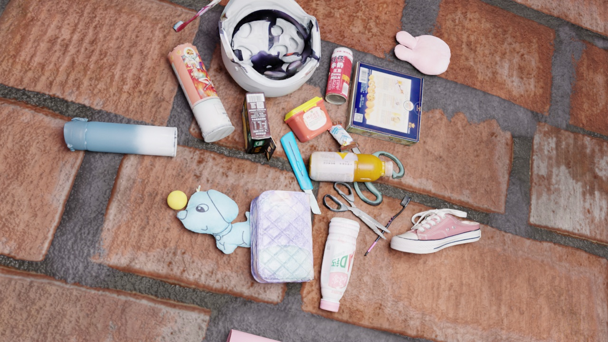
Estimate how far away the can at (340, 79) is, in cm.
107.4
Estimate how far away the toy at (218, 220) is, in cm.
92.2
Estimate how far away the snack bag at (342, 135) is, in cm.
103.0
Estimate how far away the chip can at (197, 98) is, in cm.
97.2
